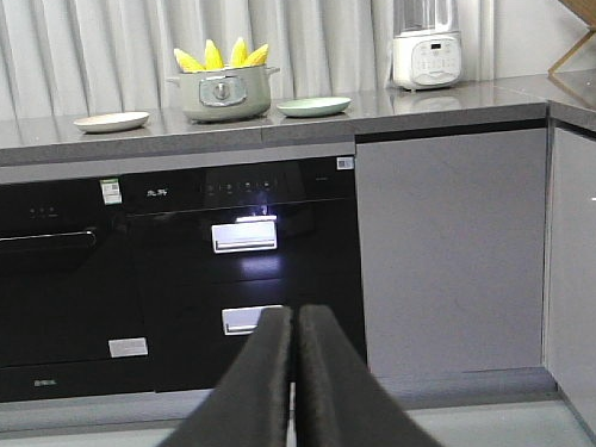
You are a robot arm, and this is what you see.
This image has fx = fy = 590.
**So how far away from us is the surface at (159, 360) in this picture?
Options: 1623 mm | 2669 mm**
1623 mm

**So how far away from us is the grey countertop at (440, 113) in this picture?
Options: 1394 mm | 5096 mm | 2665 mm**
1394 mm

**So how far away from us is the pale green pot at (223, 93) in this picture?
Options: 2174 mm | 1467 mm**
1467 mm

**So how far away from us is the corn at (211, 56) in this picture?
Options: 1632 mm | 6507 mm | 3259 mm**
1632 mm

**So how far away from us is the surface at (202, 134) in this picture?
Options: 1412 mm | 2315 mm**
1412 mm

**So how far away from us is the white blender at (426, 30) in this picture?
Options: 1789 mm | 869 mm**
1789 mm

